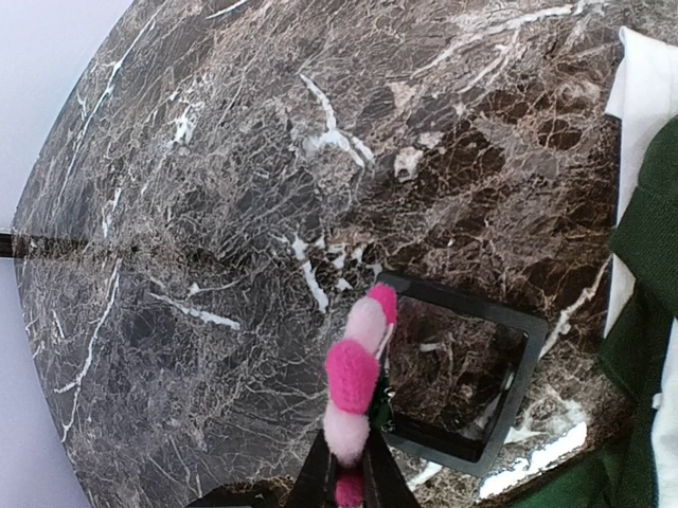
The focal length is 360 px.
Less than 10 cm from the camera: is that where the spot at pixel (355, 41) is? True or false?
False
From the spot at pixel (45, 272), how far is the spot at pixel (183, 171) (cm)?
About 27.3 cm
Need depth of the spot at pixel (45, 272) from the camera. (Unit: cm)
About 33.1 cm
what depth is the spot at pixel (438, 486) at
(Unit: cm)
About 14.1 cm
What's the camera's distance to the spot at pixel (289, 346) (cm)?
About 17.9 cm
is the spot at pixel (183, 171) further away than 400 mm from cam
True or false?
False
